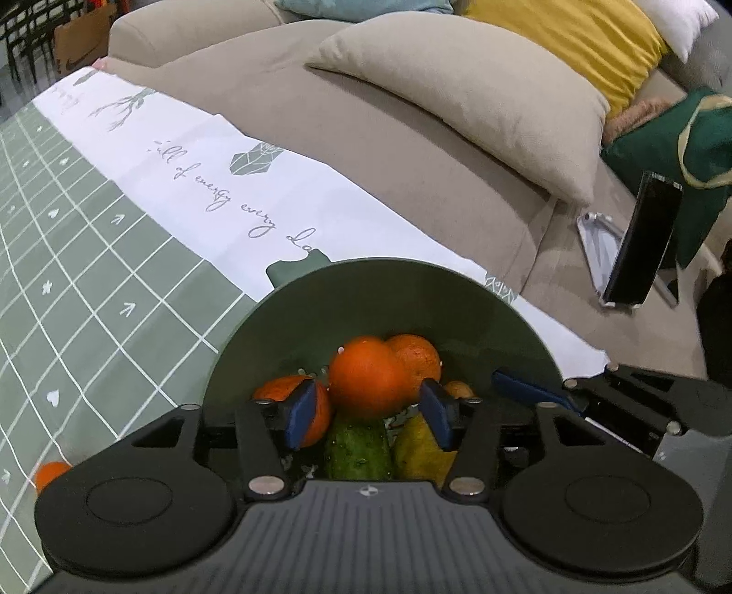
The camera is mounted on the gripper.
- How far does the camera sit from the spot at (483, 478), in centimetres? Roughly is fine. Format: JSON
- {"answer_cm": 6}
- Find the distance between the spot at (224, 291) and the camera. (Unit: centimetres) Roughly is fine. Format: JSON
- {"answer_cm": 24}
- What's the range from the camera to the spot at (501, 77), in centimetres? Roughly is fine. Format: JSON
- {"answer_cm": 34}
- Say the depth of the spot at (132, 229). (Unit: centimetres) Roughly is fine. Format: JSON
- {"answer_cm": 25}
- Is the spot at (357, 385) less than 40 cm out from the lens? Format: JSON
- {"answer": true}
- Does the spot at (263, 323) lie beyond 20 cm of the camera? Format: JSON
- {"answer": false}
